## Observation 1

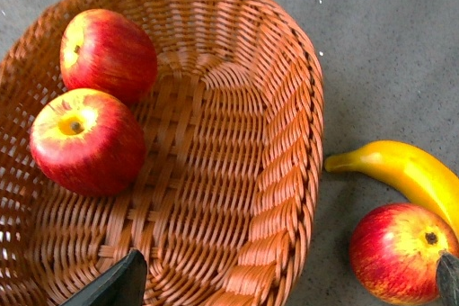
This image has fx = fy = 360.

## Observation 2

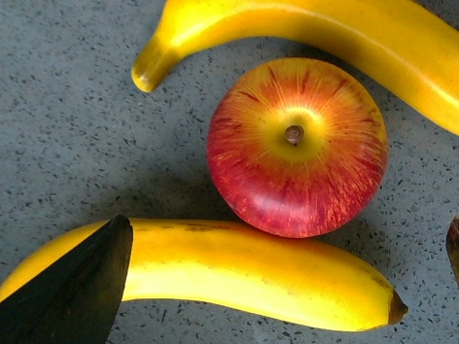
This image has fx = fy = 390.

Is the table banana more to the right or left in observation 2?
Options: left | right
right
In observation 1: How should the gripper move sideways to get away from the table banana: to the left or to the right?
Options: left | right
left
